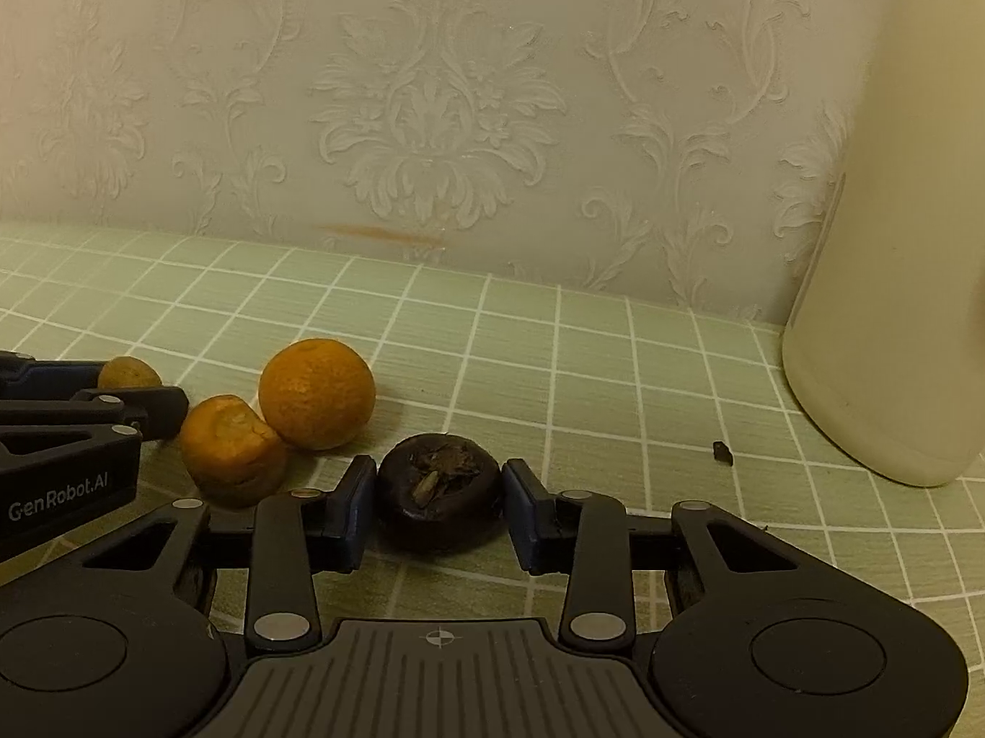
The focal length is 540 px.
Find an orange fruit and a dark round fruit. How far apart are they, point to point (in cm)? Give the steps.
Orange fruit: at (318, 388), depth ≈ 16.9 cm
Dark round fruit: at (438, 486), depth ≈ 13.2 cm
Gap across the image ≈ 4.4 cm
Depth gap = 16.9 - 13.2 = 3.7 cm
Distance = √(gap across the image² + depth gap²) = √(4.4² + 3.7²) = 5.7 cm
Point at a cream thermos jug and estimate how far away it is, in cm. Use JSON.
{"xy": [899, 346], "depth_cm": 15.5}
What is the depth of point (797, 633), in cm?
4.8
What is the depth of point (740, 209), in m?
0.262
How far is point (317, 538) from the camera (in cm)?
9.3
